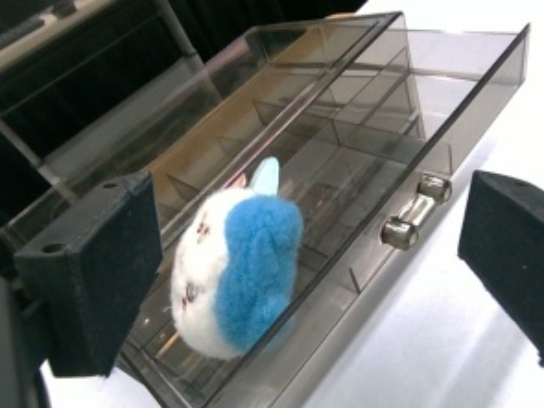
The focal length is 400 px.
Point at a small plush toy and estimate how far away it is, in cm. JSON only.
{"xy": [235, 257], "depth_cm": 13.4}
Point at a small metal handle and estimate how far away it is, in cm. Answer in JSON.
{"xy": [404, 224], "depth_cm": 14.6}
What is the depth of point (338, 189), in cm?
22.4
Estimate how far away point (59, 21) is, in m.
1.05
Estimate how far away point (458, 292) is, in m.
0.21
